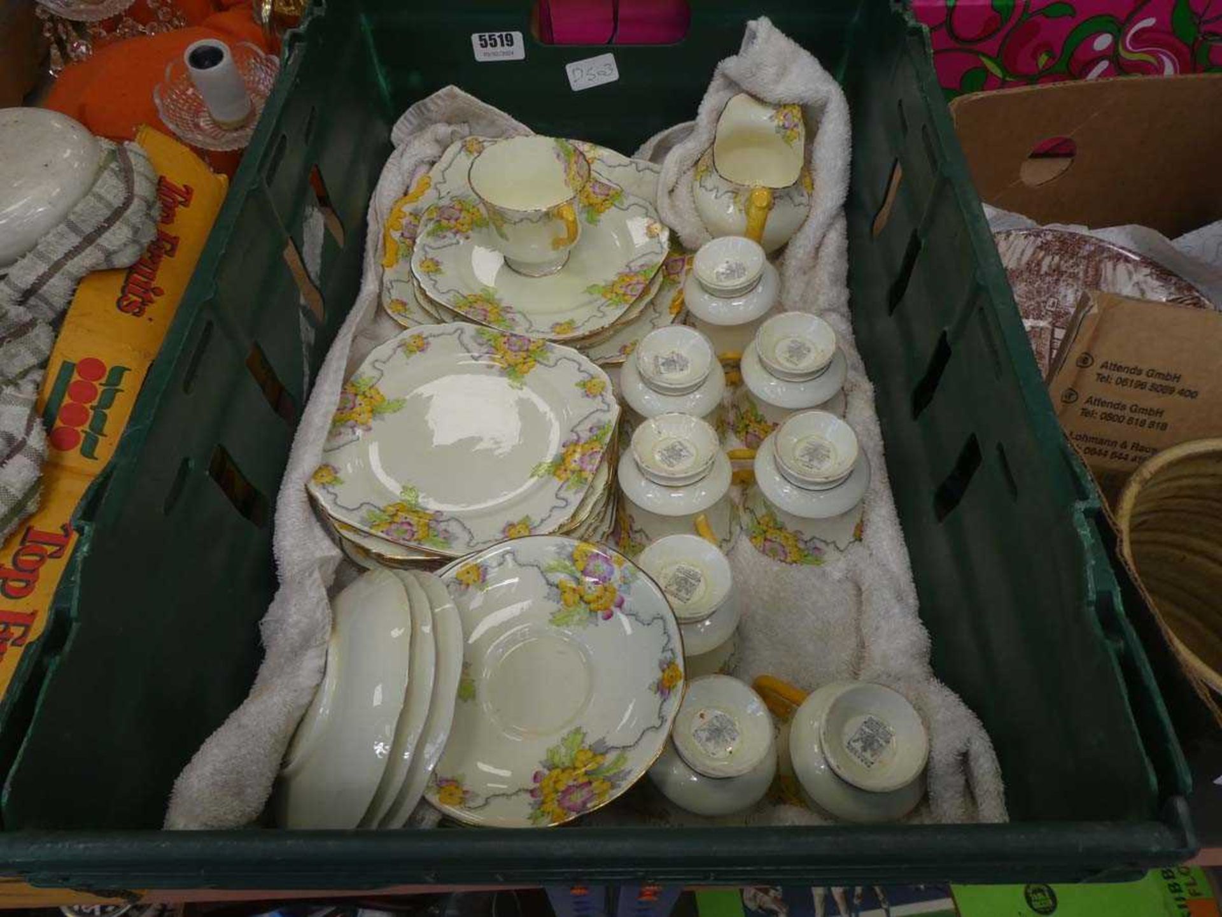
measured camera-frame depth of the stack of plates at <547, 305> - 733 mm.
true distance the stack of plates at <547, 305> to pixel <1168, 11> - 442 mm.
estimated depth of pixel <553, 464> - 658 mm.
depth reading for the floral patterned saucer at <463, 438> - 675 mm.
